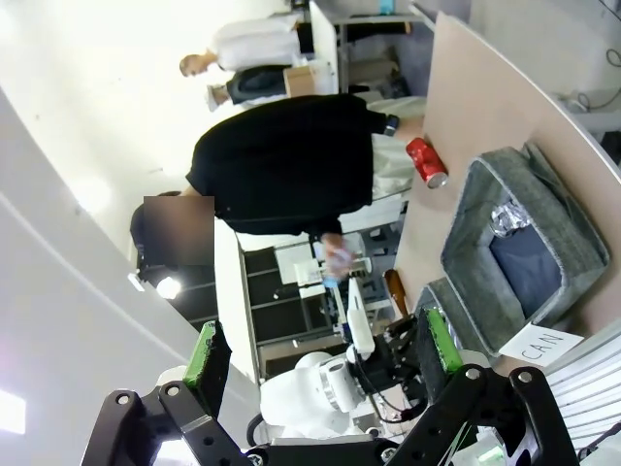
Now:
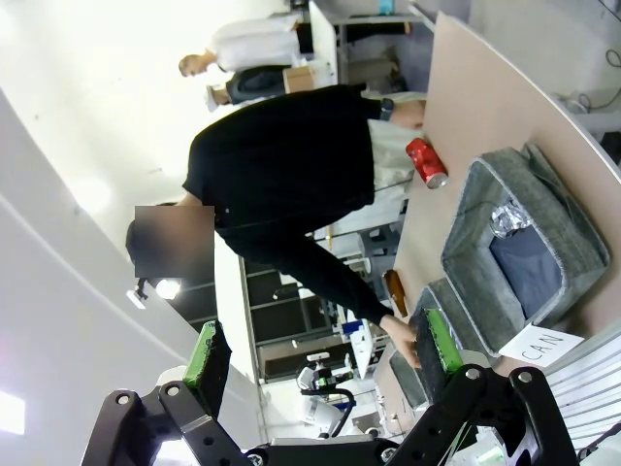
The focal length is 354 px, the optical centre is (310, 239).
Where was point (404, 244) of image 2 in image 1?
[404, 243]
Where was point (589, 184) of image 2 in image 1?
[589, 184]
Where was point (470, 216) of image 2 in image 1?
[470, 216]
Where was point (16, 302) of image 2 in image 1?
[16, 302]
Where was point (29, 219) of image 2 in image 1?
[30, 219]
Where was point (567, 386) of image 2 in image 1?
[567, 386]
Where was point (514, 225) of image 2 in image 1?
[514, 225]
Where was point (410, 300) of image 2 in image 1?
[411, 299]
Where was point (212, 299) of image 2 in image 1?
[213, 299]
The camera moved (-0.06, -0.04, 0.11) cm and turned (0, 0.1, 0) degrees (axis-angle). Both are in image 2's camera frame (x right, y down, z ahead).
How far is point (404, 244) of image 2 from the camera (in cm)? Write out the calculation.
In image 1: (404, 243)
Lens distortion: small
With the camera's turn undone = (404, 243) rotated by (0, -0.1, 0) degrees = (403, 243)
Shift in x = 403 - 404 = -1 px, too small to triangulate
Depth by eye ≈ 117.0 cm
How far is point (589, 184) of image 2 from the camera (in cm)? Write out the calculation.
In image 1: (589, 184)
Lens distortion: too large to triangulate
Depth by eye ≈ 34.0 cm
